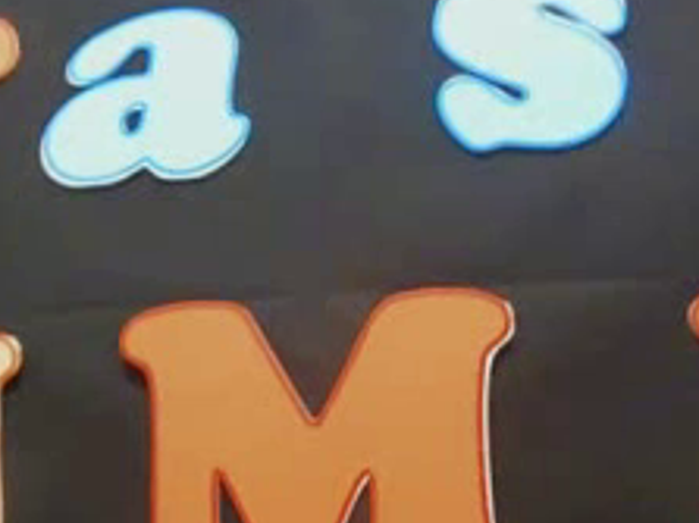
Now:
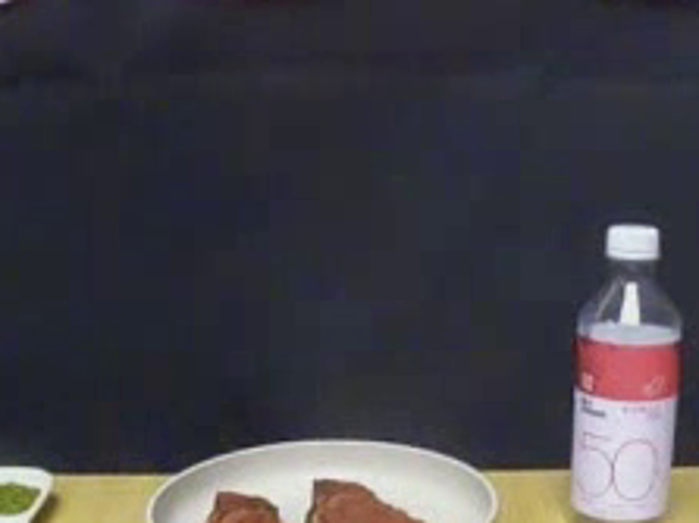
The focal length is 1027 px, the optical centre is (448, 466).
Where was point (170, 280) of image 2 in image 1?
out of view
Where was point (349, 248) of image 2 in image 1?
out of view
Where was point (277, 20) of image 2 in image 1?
out of view
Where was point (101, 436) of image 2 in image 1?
out of view
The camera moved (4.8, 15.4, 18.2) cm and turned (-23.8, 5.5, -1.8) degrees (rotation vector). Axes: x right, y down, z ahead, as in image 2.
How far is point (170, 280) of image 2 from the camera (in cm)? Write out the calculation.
In image 1: out of view, so can't triangulate
Depth: about 68.3 cm
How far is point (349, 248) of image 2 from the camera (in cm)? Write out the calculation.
In image 1: out of view, so can't triangulate
Depth: about 68.0 cm
